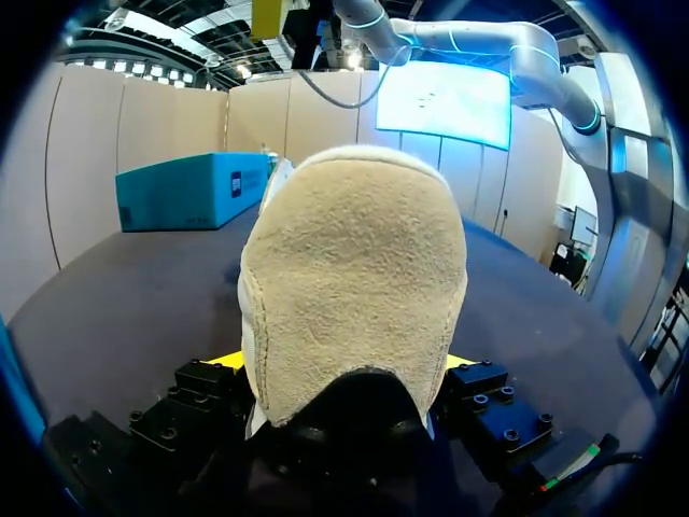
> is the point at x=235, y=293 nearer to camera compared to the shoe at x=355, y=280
nope
